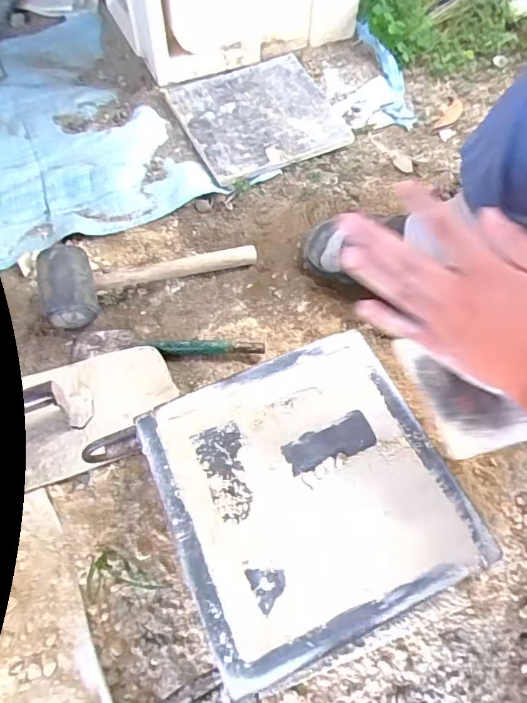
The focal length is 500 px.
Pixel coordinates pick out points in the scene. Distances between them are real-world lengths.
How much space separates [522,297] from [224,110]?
665 mm

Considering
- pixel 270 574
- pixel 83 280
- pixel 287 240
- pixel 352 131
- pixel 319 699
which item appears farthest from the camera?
pixel 352 131

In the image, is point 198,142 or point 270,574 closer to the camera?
point 270,574

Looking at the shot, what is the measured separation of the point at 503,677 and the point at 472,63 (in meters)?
1.05

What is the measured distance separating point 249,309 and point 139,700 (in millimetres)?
446

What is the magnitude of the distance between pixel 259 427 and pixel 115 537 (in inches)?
7.83

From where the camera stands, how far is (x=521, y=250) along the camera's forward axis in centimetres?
34.6

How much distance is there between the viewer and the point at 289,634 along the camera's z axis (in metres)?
0.38

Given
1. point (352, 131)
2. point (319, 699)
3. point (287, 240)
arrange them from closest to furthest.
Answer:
point (319, 699) → point (287, 240) → point (352, 131)

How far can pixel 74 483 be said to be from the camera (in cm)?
55.1

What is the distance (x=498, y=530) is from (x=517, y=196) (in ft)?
1.17

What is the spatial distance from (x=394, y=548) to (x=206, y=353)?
324 millimetres

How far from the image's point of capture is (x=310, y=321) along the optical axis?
0.68 metres

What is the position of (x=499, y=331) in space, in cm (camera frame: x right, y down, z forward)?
(16.1, -1.4, 34.5)

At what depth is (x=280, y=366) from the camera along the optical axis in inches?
19.47

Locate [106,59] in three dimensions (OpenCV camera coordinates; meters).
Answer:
(-0.290, -0.541, 0.933)

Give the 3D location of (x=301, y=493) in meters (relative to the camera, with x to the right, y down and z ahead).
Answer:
(0.033, 0.122, 0.431)

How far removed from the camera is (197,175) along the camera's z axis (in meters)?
0.79

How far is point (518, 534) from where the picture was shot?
527 millimetres

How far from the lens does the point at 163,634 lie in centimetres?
47.5

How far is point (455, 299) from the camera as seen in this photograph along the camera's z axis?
1.146 feet

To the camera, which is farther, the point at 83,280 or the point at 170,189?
the point at 170,189

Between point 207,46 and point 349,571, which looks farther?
point 207,46
